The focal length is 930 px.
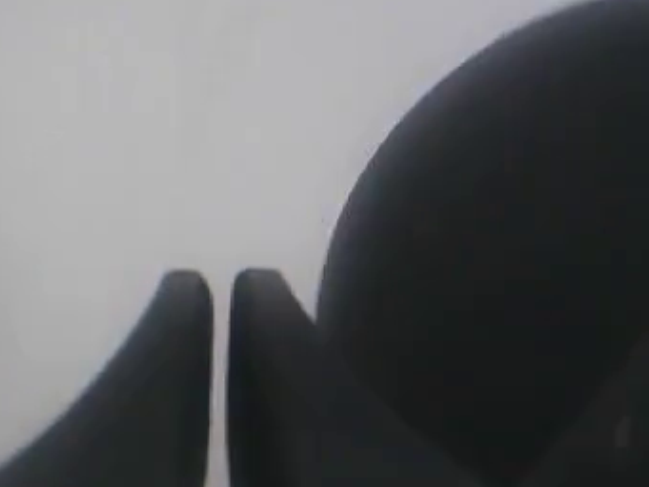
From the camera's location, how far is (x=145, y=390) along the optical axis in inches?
3.34

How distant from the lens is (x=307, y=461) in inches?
2.94

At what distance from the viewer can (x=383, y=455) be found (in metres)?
0.077

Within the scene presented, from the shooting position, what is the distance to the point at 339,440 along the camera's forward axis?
3.10 inches

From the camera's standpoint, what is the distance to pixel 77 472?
70mm

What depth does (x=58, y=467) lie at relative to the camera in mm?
71

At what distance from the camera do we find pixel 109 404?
8.2 centimetres

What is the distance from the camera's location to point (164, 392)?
0.279 ft
